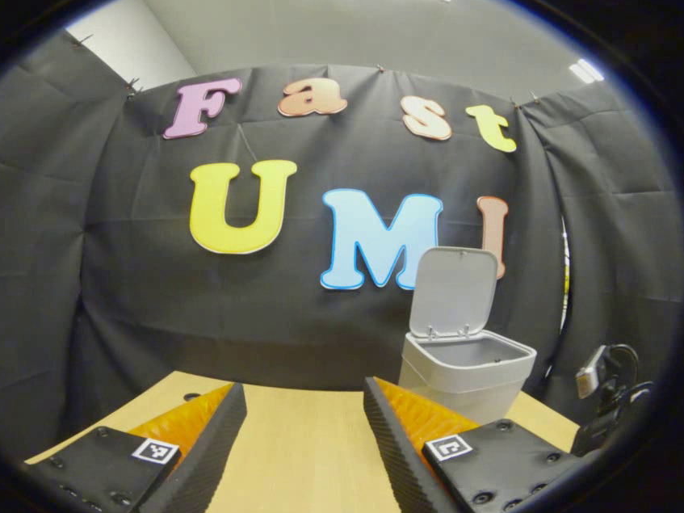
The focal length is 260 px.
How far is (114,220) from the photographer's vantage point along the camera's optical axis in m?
0.68

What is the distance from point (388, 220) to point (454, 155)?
1.380 feet

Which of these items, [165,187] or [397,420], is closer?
[397,420]

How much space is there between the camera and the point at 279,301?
2.413ft

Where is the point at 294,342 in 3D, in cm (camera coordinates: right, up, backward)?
(-13.9, -29.5, -73.3)

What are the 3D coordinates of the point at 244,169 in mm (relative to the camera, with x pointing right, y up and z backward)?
(-307, 330, -757)

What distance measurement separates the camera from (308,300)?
74.6 cm

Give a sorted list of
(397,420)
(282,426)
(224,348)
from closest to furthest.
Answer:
(397,420), (282,426), (224,348)

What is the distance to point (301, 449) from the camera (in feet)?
1.34

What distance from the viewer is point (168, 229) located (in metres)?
0.71

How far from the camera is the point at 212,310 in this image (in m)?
0.71

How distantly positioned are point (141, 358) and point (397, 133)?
132.9 centimetres

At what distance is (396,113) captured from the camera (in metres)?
0.83

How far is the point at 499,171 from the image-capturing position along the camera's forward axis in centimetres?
87.1

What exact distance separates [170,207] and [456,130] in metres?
1.13

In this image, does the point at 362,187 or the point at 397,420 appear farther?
the point at 362,187

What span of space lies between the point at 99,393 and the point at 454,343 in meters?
1.30

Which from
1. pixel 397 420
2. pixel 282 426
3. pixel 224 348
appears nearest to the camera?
pixel 397 420

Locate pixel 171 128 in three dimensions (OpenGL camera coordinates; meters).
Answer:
(-0.643, 0.605, -0.743)

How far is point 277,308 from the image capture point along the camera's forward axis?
2.406 ft

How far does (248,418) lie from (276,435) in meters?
0.10

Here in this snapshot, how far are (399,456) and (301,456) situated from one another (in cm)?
50.7
